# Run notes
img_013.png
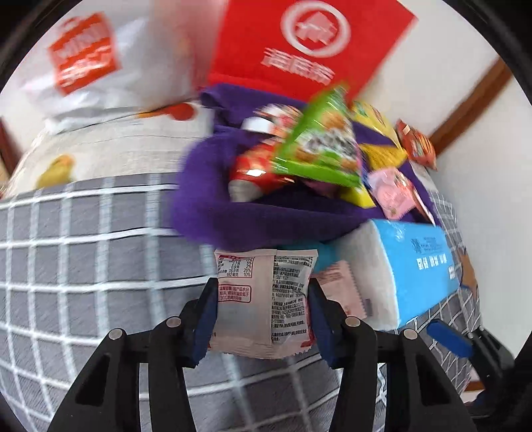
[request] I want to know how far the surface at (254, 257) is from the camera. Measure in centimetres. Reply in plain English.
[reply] I'd say 12.1 centimeters.
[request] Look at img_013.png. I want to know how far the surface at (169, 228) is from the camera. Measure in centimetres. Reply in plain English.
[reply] 14.3 centimeters.
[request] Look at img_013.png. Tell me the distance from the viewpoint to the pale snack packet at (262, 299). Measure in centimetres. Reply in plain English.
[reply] Depth: 10.8 centimeters.
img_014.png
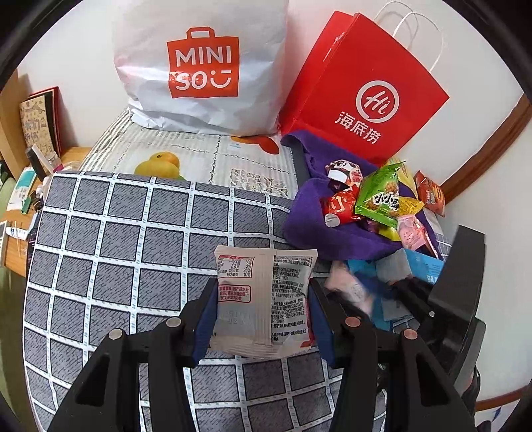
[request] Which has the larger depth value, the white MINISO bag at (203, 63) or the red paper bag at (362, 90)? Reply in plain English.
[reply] The red paper bag is further away.
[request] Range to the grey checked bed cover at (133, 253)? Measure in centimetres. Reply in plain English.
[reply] The depth is 15.2 centimeters.
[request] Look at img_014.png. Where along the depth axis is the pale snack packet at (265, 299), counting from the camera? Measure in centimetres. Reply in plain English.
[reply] Estimated at 10.8 centimeters.
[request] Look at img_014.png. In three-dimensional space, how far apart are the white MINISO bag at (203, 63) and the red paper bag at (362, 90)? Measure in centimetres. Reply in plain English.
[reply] Best guess: 23.9 centimeters.
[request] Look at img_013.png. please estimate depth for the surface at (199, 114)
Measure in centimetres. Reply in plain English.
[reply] 22.8 centimeters from the camera.
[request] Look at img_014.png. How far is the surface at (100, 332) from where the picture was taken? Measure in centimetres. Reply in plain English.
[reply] Roughly 10.7 centimeters.
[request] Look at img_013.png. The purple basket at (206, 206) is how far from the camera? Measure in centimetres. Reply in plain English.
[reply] That's 12.7 centimeters.
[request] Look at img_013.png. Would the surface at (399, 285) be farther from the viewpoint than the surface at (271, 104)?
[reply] No
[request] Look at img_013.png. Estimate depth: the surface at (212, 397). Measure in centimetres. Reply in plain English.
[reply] Approximately 10.1 centimeters.
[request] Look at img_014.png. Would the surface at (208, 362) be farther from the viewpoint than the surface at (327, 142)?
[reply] No
